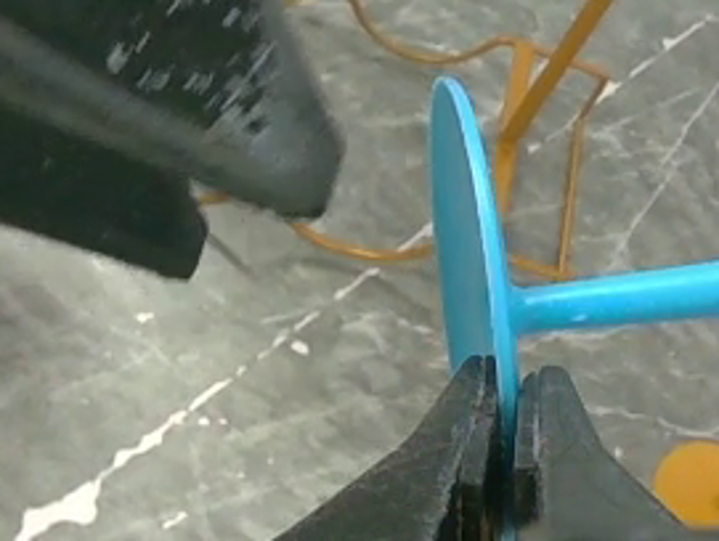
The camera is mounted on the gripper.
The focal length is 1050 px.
<question>If you measured straight from the spot at pixel (x=202, y=131) to the spot at pixel (x=102, y=216) with a ruler, what would you get?</question>
<answer>About 5.9 centimetres</answer>
<question>Find the depth of the spot at pixel (x=202, y=131).</question>
<answer>About 12.9 centimetres</answer>
<question>i need the depth for the spot at pixel (x=439, y=22)</question>
<answer>About 65.8 centimetres</answer>
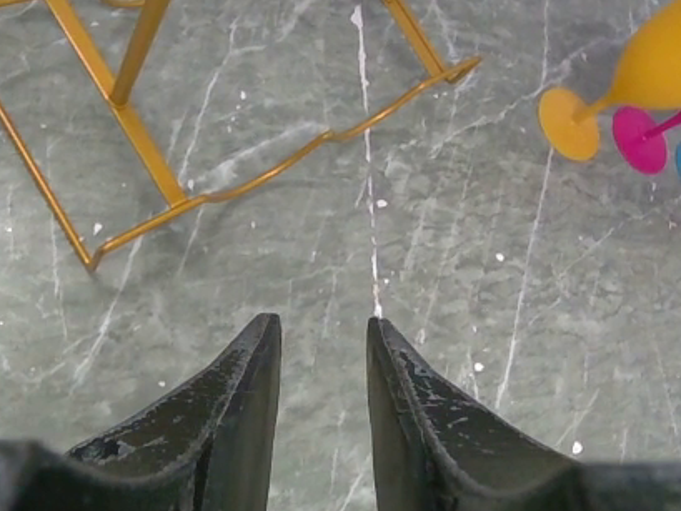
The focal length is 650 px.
<question>If you measured straight from the spot at pixel (x=318, y=322) to the spot at pixel (x=658, y=47) with a ruler, what would you get?</question>
<answer>About 32.6 centimetres</answer>
<question>Find the depth of the spot at pixel (x=227, y=52).</question>
<answer>About 46.8 centimetres</answer>
<question>i need the depth for the spot at pixel (x=510, y=250)</question>
<answer>About 53.5 centimetres</answer>
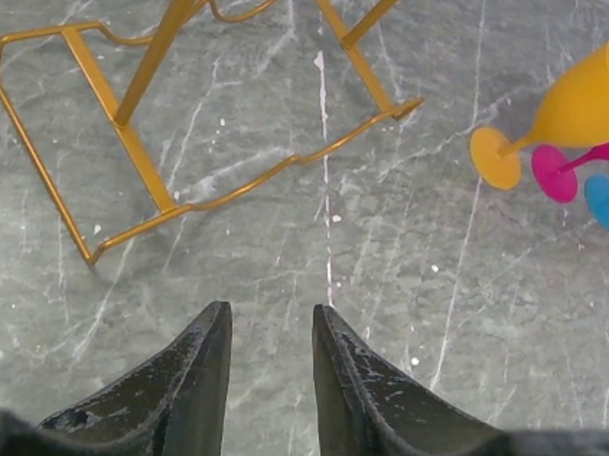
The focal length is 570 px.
<question>If you measured straight from the spot at pixel (x=299, y=344) to the spot at pixel (x=322, y=285) with a ruler, what would you get?</question>
<answer>About 5.6 centimetres</answer>
<question>Find the depth of the spot at pixel (x=299, y=344).</question>
<answer>About 44.3 centimetres</answer>
<question>i need the depth for the spot at pixel (x=487, y=29)</question>
<answer>About 71.3 centimetres</answer>
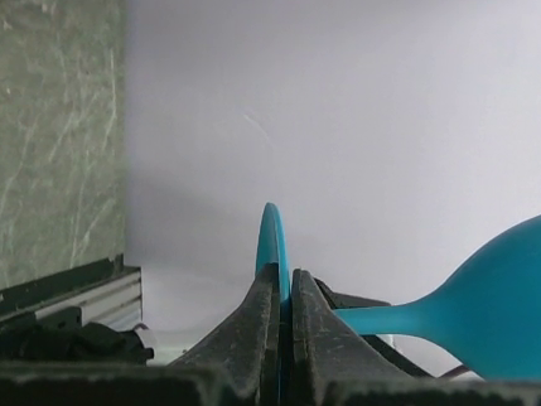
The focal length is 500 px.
<question>If you measured straight from the spot at pixel (x=163, y=320) to the spot at pixel (x=410, y=116) with a ruler, what would you get?</question>
<answer>About 52.9 centimetres</answer>
<question>Find the depth of the spot at pixel (x=537, y=367).</question>
<answer>About 14.2 centimetres</answer>
<question>i need the depth for the spot at pixel (x=535, y=315)</question>
<answer>About 14.3 centimetres</answer>
